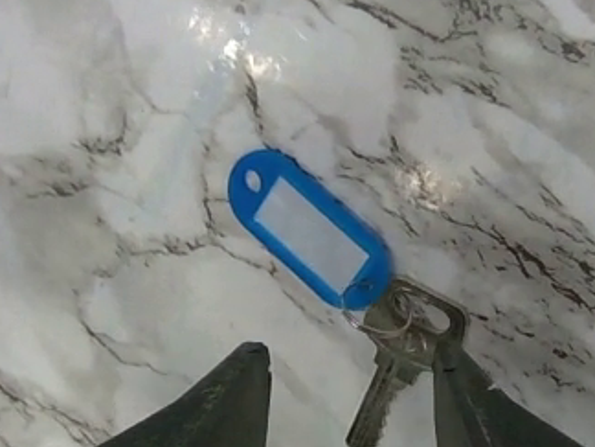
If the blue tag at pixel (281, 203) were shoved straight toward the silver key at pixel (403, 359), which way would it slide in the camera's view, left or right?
right

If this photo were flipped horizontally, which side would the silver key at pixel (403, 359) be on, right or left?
left

